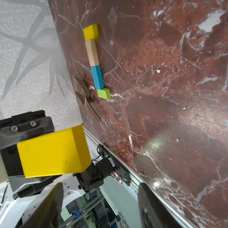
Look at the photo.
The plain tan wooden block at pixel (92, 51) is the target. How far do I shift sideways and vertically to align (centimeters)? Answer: 2.1 cm to the left, then 7.7 cm up.
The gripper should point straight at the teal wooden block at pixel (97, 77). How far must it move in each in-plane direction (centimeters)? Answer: 0.9 cm to the left, then 1.6 cm up.
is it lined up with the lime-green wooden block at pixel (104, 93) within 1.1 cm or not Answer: No.
